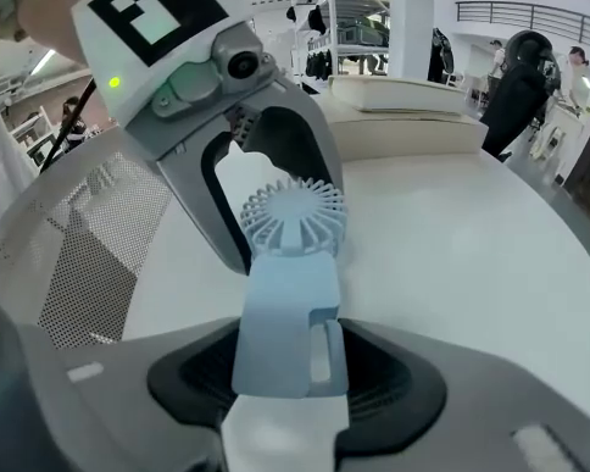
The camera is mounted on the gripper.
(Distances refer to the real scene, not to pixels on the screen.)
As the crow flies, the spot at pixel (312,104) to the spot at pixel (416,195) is 16.0 centimetres.
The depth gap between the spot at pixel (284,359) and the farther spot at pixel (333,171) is 6.0 centimetres.
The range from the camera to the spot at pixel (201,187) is 9.4 centimetres.
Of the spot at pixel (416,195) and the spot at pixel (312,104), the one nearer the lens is the spot at pixel (312,104).
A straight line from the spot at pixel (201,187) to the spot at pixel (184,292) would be 10.1 centimetres long.
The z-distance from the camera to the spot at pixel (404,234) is 15.9 centimetres.
